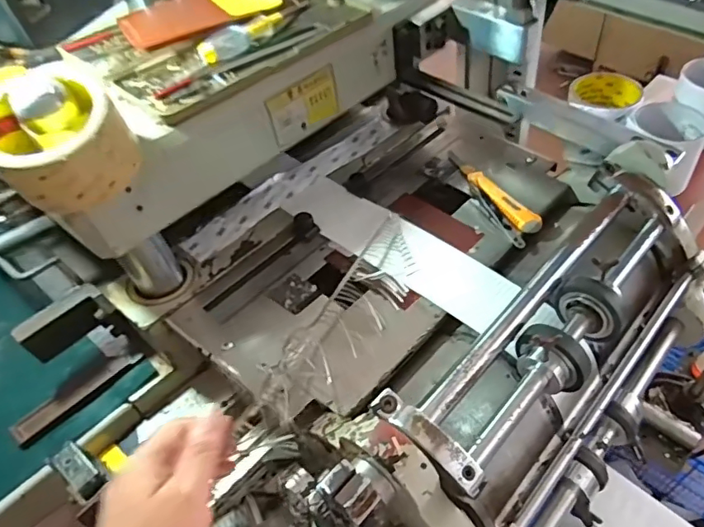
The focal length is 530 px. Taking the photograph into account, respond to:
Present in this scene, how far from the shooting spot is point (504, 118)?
0.561 m

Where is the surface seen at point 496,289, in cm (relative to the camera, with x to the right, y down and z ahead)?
(14.6, 2.6, 50.7)

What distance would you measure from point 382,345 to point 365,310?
3.9 cm

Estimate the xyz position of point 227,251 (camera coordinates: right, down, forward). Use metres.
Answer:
(-0.126, -0.009, 0.593)

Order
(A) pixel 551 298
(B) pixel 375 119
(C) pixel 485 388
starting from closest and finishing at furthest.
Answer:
(C) pixel 485 388
(A) pixel 551 298
(B) pixel 375 119

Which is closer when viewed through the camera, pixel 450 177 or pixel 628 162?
pixel 628 162

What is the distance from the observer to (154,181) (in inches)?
18.87

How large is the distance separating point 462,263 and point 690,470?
0.996 m

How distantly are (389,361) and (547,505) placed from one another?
0.218 m

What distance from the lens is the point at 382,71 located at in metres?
0.614

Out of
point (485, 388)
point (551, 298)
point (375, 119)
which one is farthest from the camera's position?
point (375, 119)

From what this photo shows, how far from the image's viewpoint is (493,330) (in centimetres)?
42.6

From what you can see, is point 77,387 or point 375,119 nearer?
point 77,387

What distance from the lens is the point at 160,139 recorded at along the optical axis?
0.474 metres

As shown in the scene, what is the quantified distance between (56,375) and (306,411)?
0.288m

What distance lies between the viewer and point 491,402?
17.23 inches

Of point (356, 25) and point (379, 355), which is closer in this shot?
point (379, 355)

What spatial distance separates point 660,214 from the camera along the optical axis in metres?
0.500

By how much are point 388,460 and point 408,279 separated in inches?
8.95

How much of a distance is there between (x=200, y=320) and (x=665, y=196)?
0.481m

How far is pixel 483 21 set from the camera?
60.2 centimetres

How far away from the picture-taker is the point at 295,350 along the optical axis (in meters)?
0.463

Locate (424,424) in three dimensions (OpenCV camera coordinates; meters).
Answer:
(0.054, 0.117, 0.365)
